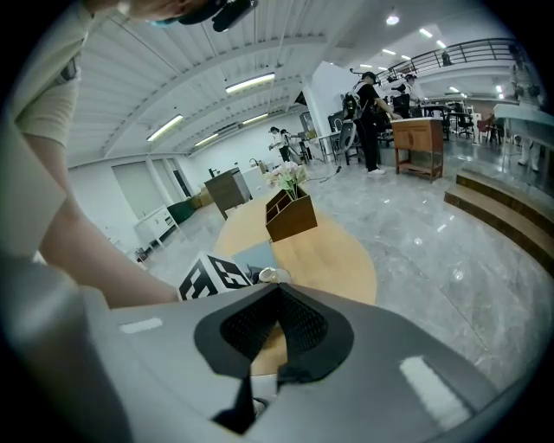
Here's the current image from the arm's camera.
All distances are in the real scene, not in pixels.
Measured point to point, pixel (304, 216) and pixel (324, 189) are 1.61 m apart.
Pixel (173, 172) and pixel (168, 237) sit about 2.89 m from each other.
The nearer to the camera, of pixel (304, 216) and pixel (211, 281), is pixel (211, 281).
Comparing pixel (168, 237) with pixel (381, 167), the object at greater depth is pixel (168, 237).
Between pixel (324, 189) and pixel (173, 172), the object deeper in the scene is pixel (173, 172).
